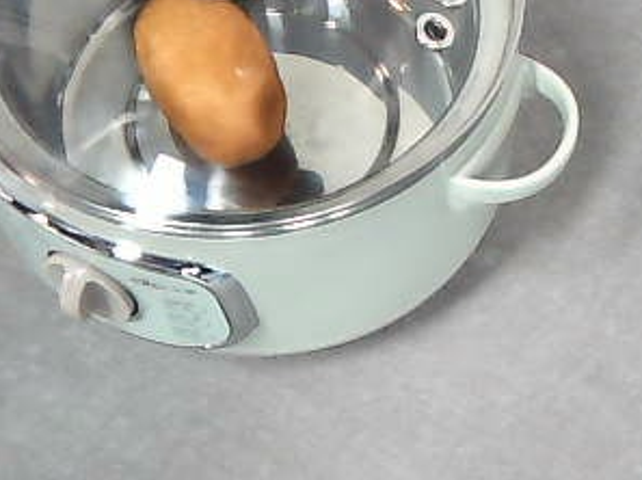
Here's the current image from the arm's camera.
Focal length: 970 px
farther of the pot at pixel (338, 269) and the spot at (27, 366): The spot at (27, 366).
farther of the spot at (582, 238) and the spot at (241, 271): The spot at (582, 238).
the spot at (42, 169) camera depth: 40.0 centimeters.
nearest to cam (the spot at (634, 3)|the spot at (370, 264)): The spot at (370, 264).
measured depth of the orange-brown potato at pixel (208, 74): 44.7 centimeters.
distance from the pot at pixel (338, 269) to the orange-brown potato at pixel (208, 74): 10.6 centimeters.
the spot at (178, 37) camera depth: 44.9 centimeters.
